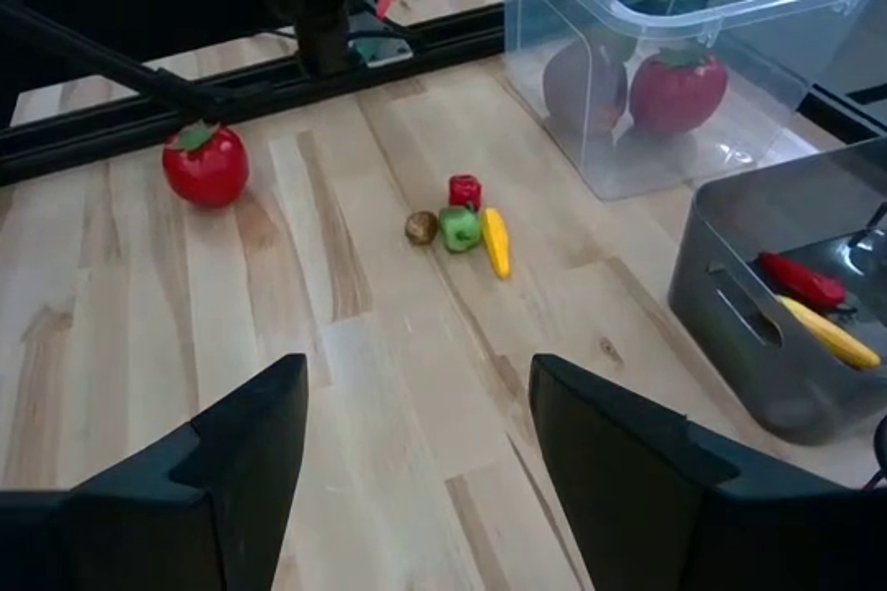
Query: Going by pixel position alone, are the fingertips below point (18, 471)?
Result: Nope
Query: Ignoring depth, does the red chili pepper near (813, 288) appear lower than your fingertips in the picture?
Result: Nope
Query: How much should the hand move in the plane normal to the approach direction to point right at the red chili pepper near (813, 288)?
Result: 25.8 centimetres to the right; 5.7 centimetres down
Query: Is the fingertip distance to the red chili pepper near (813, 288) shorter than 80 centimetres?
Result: Yep
